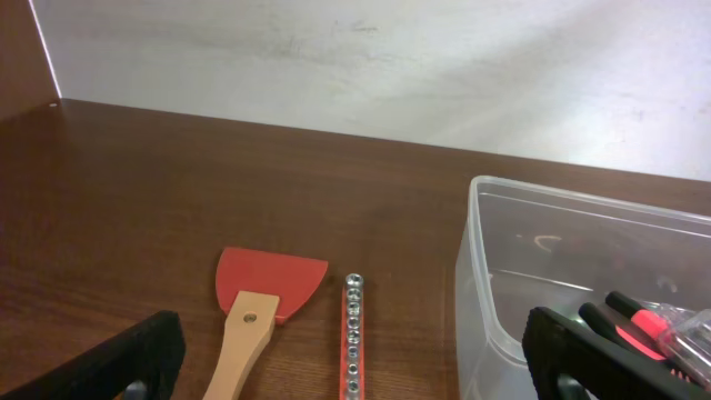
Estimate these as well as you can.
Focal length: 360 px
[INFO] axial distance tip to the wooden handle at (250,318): 5.4 in
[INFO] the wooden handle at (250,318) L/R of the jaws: Left
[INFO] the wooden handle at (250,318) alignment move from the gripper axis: Left by 3.2 in; down by 5.1 in
